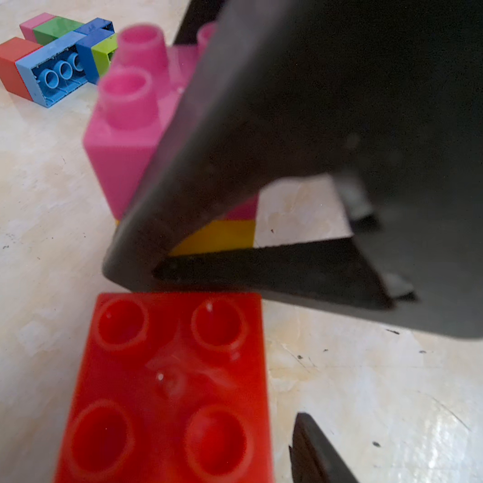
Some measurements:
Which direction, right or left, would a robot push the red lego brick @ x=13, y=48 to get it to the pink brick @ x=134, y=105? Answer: right
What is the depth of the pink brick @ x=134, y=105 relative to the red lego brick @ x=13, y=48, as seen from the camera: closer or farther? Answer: closer
